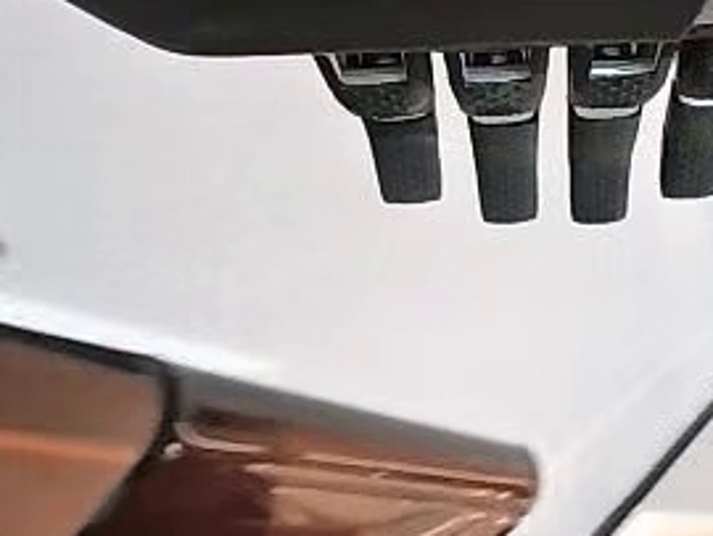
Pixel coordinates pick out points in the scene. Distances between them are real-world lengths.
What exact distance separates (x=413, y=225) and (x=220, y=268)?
0.26 metres

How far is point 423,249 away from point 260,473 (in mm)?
621

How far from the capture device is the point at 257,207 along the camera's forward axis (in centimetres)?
84.1

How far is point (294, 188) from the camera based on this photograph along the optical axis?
2.870 ft

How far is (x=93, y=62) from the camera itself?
0.74m

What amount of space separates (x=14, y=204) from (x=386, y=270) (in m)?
0.39

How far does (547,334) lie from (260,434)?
827 millimetres

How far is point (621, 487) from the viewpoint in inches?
49.59

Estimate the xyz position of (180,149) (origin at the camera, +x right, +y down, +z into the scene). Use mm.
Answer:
(-147, -103, 787)

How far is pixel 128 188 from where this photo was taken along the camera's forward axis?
747 millimetres

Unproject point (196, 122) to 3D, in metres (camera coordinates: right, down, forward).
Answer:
(-0.136, -0.128, 0.801)

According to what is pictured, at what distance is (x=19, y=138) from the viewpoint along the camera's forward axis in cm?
68.8

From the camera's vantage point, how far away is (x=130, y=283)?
0.74 meters

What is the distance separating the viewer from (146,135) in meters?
0.77

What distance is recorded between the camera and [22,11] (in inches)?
27.70

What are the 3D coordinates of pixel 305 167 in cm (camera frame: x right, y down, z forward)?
(-4.9, -10.1, 88.6)
